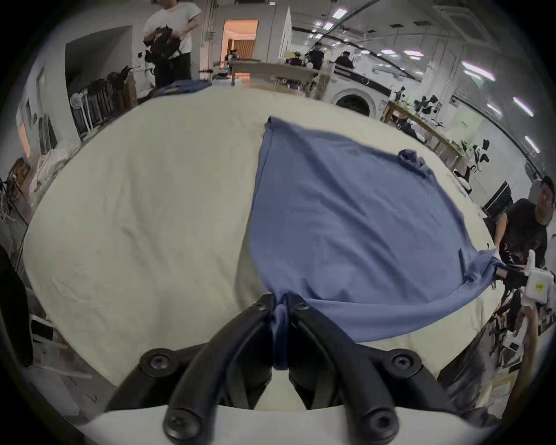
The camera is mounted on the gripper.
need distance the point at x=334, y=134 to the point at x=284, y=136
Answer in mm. 149 millimetres
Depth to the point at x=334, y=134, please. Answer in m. 0.373 metres
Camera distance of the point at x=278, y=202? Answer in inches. 8.7 inches
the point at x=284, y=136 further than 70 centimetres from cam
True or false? false
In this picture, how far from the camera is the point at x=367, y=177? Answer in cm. 29.9 centimetres
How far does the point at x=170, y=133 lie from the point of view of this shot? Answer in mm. 299 millimetres
